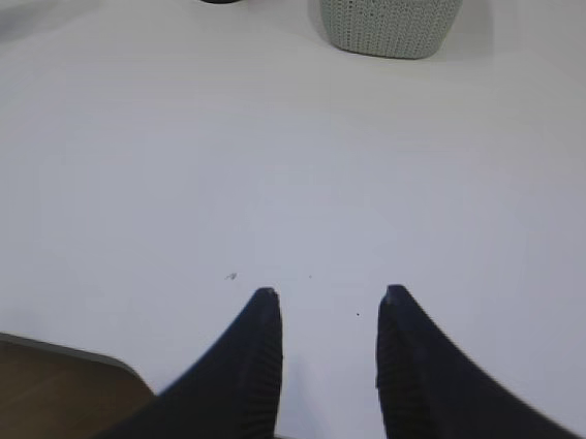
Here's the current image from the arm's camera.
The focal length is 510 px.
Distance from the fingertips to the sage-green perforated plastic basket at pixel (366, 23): 16.8 in.
